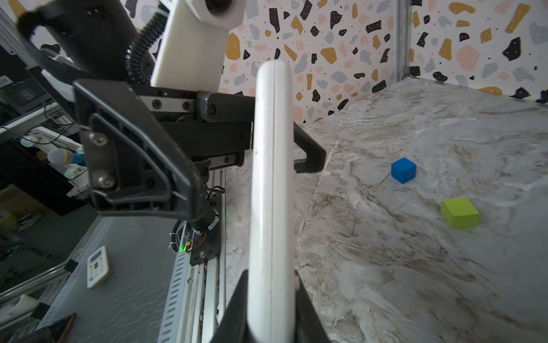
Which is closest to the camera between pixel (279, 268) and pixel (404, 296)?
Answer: Pixel (279, 268).
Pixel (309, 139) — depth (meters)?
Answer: Approx. 0.141 metres.
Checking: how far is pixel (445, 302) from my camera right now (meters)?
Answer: Approx. 0.236 metres.
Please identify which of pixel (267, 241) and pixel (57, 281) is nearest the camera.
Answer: Pixel (267, 241).
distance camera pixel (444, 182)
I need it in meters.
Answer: Approx. 0.347 metres.
